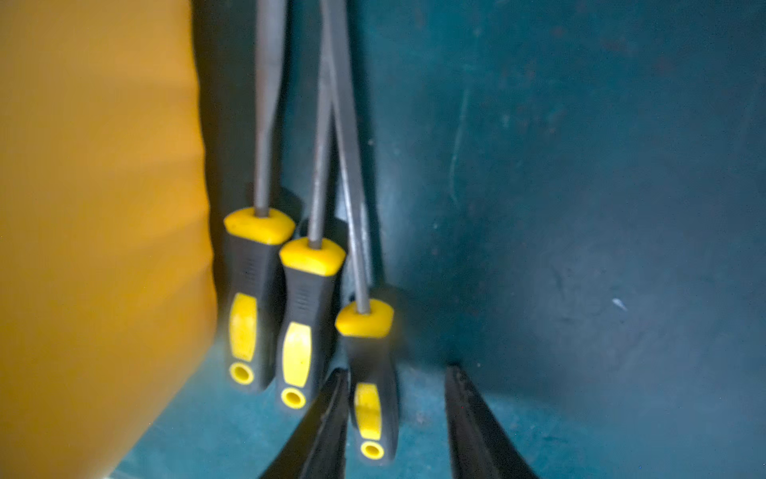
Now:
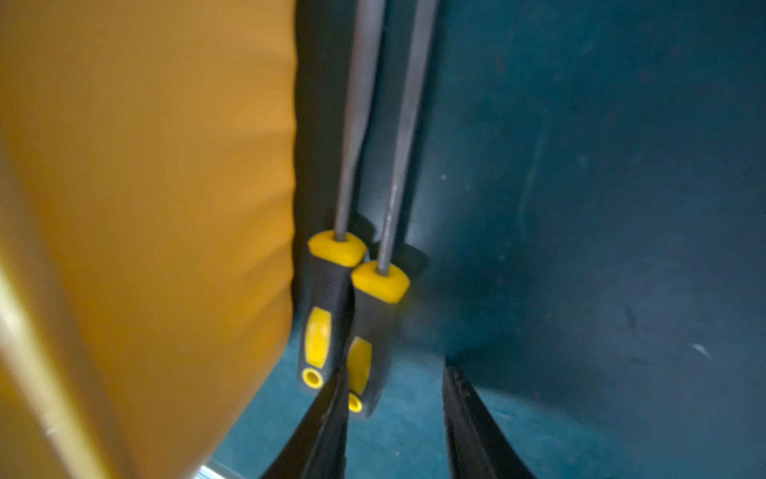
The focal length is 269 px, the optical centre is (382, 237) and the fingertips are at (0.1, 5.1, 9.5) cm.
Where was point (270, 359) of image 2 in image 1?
[193, 356]
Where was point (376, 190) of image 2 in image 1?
[301, 159]
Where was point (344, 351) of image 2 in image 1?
[279, 341]
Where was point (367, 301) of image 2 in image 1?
[299, 279]
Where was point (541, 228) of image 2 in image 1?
[471, 193]
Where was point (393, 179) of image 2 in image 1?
[317, 139]
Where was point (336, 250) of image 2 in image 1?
[257, 226]
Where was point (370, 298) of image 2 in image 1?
[302, 274]
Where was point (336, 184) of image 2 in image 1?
[252, 152]
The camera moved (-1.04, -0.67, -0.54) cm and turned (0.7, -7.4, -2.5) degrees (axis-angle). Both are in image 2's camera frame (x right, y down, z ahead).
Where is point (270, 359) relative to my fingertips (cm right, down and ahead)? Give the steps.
Match in image 1: (193, 356)
Lens distortion: small
With the camera's turn undone = (193, 356) rotated by (-0.7, 7.4, 2.5) degrees = (235, 344)
Shift in x = 235 - 270 = -35 px
Pixels from centre = 235 - 382 = -147 px
Depth = (focal length · move right - pixels from centre · move ahead) / shift = (269 · (-1.04) - (-147) · (-0.54)) / (-35) = (-279.76 - 79.38) / (-35) = -359.14 / (-35) = 10.3 cm
Right of the camera ≈ -4.3 cm
Down from the camera ≈ 4.4 cm
Offset = (right, down, depth) - fingertips = (-4.3, 4.4, 10.3) - (0.1, 5.1, 9.5) = (-4.4, -0.7, 0.8) cm
Is that point where the fingertips would close? maybe
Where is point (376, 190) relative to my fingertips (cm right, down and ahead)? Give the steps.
Match in image 1: (301, 159)
Lens distortion: small
With the camera's turn undone = (301, 159) rotated by (-0.7, 7.4, 2.5) degrees = (341, 162)
Shift in x = 341 - 376 = -35 px
Pixels from centre = 341 - 382 = -41 px
Depth = (focal length · move right - pixels from centre · move ahead) / shift = (269 · (-1.04) - (-41) · (-0.54)) / (-35) = (-279.76 - 22.14) / (-35) = -301.9 / (-35) = 8.6 cm
Right of the camera = (x - centre x) · depth / focal length = (376 - 382) · 8.6 / 269 = -0.2 cm
Down from the camera = (y - centre y) · depth / focal length = (190 - 237) · 8.6 / 269 = -1.5 cm
Offset = (right, down, depth) - fingertips = (-0.2, -1.5, 8.6) - (0.1, 5.1, 9.5) = (-0.3, -6.6, -0.9) cm
Is that point where the fingertips would close? no
